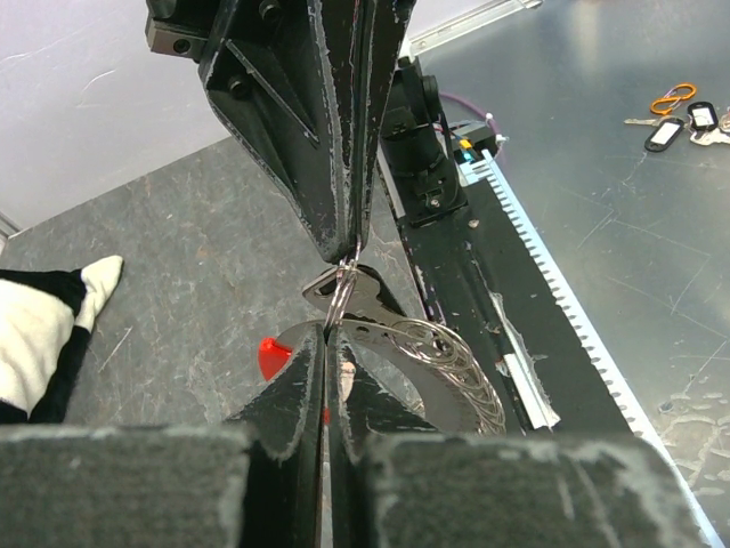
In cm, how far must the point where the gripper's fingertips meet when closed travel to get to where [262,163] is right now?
6.5

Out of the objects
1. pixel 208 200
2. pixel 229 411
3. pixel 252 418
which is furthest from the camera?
pixel 208 200

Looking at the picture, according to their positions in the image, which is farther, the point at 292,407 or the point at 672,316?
the point at 672,316

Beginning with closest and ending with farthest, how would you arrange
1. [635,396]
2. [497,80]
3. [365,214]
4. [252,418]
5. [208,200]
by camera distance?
[252,418]
[365,214]
[635,396]
[497,80]
[208,200]

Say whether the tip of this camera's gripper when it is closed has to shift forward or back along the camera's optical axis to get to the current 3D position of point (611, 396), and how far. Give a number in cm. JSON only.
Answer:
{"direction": "forward", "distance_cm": 24.9}

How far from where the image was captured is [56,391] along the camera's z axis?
22.39 inches

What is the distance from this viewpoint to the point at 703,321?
410 mm

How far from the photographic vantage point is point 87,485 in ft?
0.099

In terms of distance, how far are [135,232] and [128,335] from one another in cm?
20.7

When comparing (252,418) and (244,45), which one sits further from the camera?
(244,45)

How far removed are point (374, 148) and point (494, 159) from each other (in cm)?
47.4

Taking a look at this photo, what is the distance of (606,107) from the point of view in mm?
584

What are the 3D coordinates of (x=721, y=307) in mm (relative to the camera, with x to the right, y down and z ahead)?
(285, 27, 412)

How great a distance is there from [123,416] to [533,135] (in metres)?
0.578

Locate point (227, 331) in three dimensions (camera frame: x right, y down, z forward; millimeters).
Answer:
(-162, 68, 570)

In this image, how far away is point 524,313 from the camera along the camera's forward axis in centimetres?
46.3

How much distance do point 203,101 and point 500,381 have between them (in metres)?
0.679

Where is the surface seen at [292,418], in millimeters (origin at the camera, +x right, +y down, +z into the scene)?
(-12, 24, 81)

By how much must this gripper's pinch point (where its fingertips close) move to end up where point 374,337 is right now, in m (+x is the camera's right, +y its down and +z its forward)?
(0.015, 0.004, 0.029)

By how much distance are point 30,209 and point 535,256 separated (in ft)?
3.007

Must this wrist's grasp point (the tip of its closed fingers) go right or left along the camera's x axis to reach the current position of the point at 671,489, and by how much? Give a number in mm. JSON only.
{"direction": "right", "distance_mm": 31}

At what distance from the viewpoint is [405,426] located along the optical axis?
0.253 feet

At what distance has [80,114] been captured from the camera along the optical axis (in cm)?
79.6

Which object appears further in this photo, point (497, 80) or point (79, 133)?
point (79, 133)

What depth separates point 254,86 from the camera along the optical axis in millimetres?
174

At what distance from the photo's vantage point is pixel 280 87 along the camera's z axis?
0.158 meters

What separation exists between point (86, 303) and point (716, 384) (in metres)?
0.695
